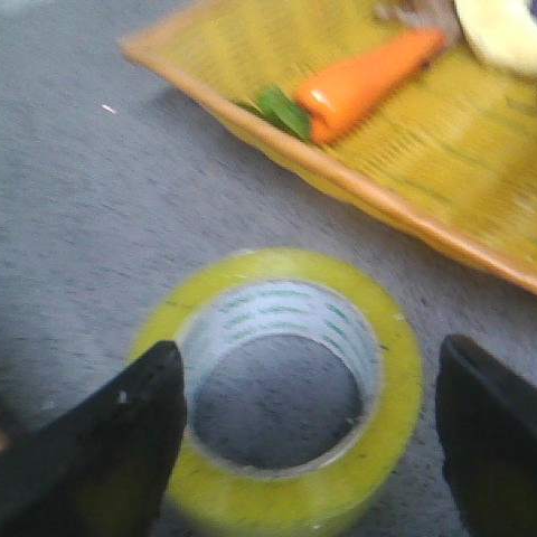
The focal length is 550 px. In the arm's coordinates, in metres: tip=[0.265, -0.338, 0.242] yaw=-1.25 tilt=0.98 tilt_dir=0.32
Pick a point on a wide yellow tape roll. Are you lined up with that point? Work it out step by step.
Wide yellow tape roll: pixel (247, 297)
Spot straight below the gripper: (296, 489)
Error right in the picture ≈ -0.023 m
Error up in the picture ≈ 0.083 m
Picture right, in the arm's axes = (cos(yaw), sin(yaw)) = (cos(-1.25), sin(-1.25)) = (0.315, -0.949)
Picture up, in the arm's axes = (-sin(yaw), cos(yaw)) = (0.949, 0.315)
Move = error right × picture right + error up × picture up = -0.023 × (0.315, -0.949) + 0.083 × (0.949, 0.315) = (0.072, 0.048) m
New position = tip + move = (0.265, -0.338) + (0.072, 0.048) = (0.337, -0.290) m
Length of the move = √(0.072² + 0.048²) = 0.087 m
Lined up (within 0.02 m)? 0.087 ≥ 0.02, so no
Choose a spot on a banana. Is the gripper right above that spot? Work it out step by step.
Banana: pixel (508, 39)
Spot straight below the gripper: (296, 489)
Error right in the picture ≈ 0.137 m
Error up in the picture ≈ 0.298 m
Picture right, in the arm's axes = (cos(yaw), sin(yaw)) = (cos(-1.25), sin(-1.25)) = (0.315, -0.949)
Picture up, in the arm's axes = (-sin(yaw), cos(yaw)) = (0.949, 0.315)
Move = error right × picture right + error up × picture up = 0.137 × (0.315, -0.949) + 0.298 × (0.949, 0.315) = (0.326, -0.036) m
New position = tip + move = (0.265, -0.338) + (0.326, -0.036) = (0.591, -0.374) m
Length of the move = √(0.326² + (-0.036)²) = 0.328 m
Lined up (within 0.02 m)? 0.328 ≥ 0.02, so no
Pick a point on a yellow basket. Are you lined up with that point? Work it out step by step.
Yellow basket: pixel (536, 198)
Spot straight below the gripper: (296, 489)
Error right in the picture ≈ 0.136 m
Error up in the picture ≈ 0.172 m
Picture right, in the arm's axes = (cos(yaw), sin(yaw)) = (cos(-1.25), sin(-1.25)) = (0.315, -0.949)
Picture up, in the arm's axes = (-sin(yaw), cos(yaw)) = (0.949, 0.315)
Move = error right × picture right + error up × picture up = 0.136 × (0.315, -0.949) + 0.172 × (0.949, 0.315) = (0.206, -0.075) m
New position = tip + move = (0.265, -0.338) + (0.206, -0.075) = (0.471, -0.413) m
Length of the move = √(0.206² + (-0.075)²) = 0.219 m
Lined up (within 0.02 m)? 0.219 ≥ 0.02, so no
